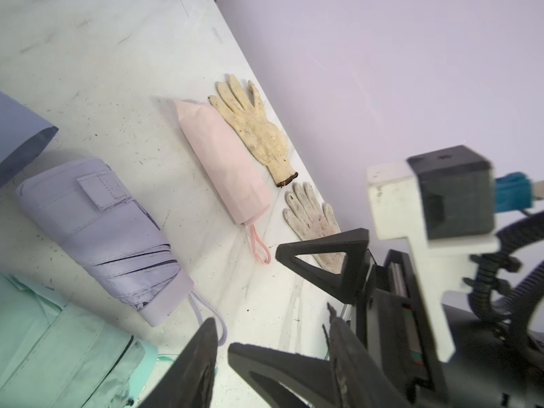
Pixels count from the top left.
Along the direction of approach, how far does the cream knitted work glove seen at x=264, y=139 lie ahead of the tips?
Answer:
382 mm forward.
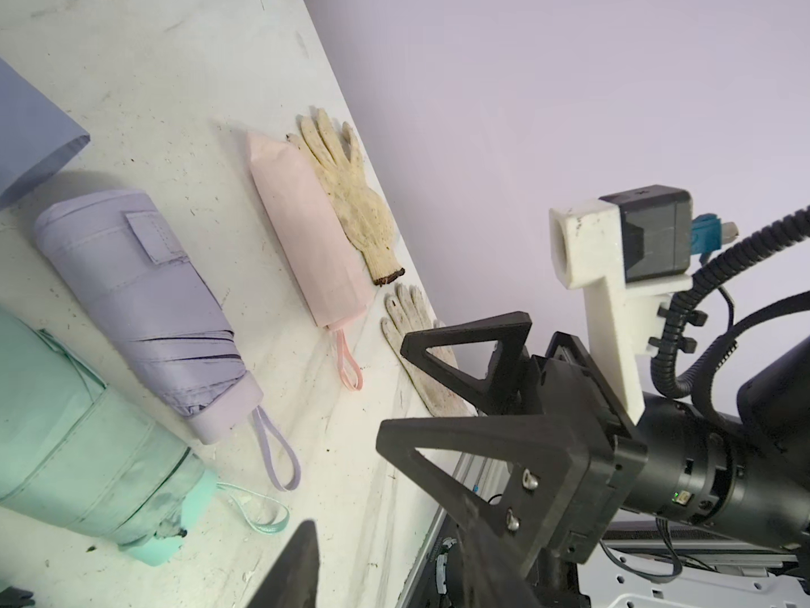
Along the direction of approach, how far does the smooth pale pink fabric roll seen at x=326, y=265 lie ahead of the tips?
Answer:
294 mm forward.
